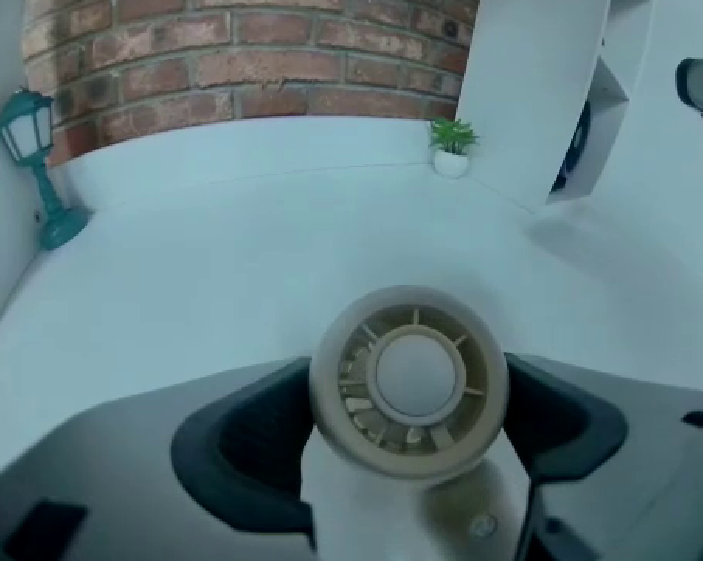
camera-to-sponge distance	No sponge visible.
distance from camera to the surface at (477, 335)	8.7 cm.
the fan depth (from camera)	8.7 cm.
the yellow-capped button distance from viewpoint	Yellow-capped button not visible.
